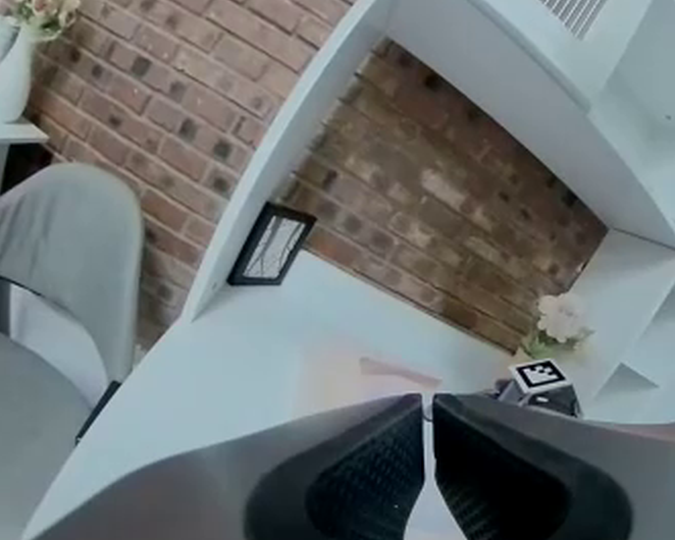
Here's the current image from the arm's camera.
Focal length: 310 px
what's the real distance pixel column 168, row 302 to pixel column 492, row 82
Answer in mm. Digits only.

831

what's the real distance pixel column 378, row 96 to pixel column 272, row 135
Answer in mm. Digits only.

362

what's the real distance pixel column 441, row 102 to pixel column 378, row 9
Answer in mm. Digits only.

323

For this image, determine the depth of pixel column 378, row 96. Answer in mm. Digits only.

578

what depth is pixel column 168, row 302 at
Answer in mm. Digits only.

752

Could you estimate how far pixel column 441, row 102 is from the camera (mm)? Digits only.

572

